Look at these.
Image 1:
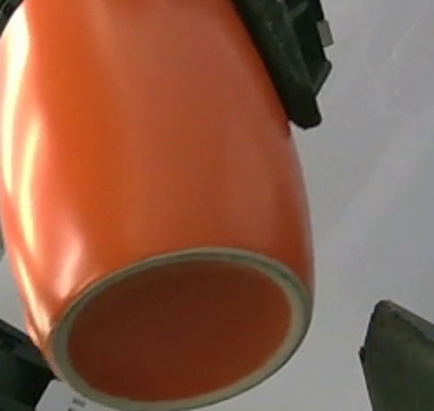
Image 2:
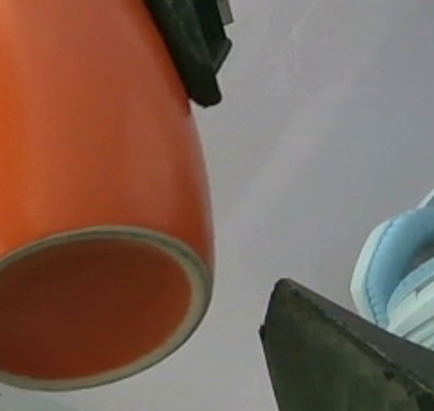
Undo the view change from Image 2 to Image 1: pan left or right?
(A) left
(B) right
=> B
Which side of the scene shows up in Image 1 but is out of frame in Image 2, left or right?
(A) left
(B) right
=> A
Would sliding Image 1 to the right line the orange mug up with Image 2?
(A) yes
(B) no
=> B
